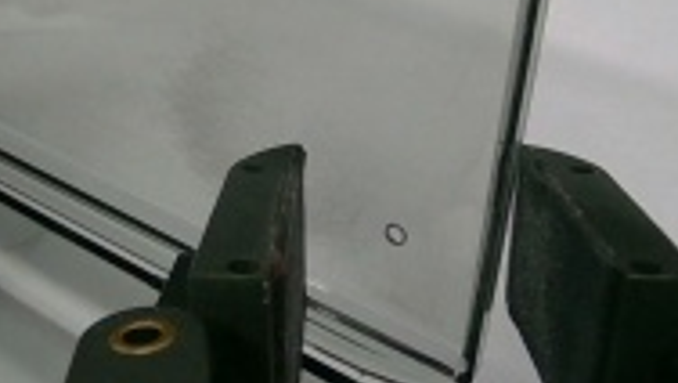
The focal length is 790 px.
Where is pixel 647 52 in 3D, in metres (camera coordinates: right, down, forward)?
(0.080, -0.036, 0.203)

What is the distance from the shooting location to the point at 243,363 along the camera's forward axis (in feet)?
0.24

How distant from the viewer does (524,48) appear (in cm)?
8.4

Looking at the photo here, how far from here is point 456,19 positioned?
0.09m

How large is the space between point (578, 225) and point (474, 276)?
2.0cm

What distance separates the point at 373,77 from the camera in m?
0.09

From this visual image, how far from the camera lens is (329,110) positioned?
9.9 cm

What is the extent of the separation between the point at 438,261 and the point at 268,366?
0.03 metres

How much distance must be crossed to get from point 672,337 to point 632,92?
0.14m

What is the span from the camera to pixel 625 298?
71 millimetres

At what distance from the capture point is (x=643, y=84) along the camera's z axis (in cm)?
19.6

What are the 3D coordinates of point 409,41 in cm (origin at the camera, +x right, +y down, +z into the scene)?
(0.8, -1.7, 9.0)

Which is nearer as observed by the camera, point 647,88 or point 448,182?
point 448,182

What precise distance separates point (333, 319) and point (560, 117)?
11.0 centimetres

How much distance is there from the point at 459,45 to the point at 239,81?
0.03 metres

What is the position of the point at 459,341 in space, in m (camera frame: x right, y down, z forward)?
(0.016, 0.019, 0.101)

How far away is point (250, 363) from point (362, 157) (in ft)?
0.11

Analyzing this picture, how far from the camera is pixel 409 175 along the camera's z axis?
0.317ft

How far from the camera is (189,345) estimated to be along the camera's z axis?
67 millimetres
